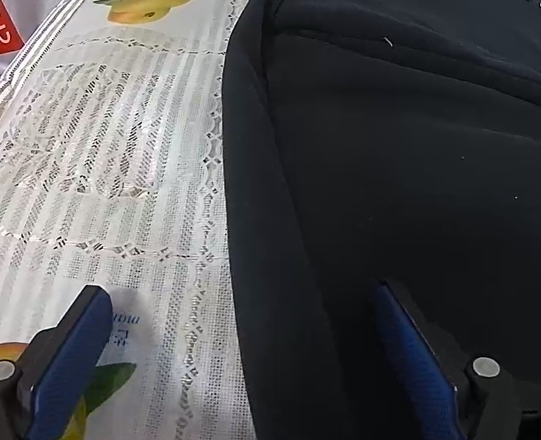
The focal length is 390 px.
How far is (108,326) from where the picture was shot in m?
0.107

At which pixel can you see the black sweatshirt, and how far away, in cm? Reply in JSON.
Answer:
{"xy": [469, 192], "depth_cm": 13.7}

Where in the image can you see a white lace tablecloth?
(98,192)

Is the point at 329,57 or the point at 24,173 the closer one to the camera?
the point at 24,173

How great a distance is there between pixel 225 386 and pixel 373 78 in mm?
143

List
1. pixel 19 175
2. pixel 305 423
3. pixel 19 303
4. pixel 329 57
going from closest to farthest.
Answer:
pixel 305 423 → pixel 19 303 → pixel 19 175 → pixel 329 57

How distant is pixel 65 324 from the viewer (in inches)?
3.39

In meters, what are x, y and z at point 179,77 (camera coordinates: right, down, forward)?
(-0.045, -0.071, 0.181)

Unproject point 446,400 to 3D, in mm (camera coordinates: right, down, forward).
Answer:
(36, 37, 68)

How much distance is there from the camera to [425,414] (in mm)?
75

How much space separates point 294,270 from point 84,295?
60 millimetres

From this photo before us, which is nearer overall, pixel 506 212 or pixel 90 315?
pixel 90 315

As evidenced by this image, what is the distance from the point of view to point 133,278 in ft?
0.407

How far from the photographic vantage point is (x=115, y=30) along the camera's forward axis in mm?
202

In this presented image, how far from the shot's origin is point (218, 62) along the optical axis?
0.623ft

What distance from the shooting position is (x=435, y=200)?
134 millimetres

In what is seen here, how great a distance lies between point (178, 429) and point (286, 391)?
0.117 ft

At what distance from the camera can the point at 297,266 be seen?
0.110 m

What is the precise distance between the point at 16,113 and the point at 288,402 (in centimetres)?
18.2
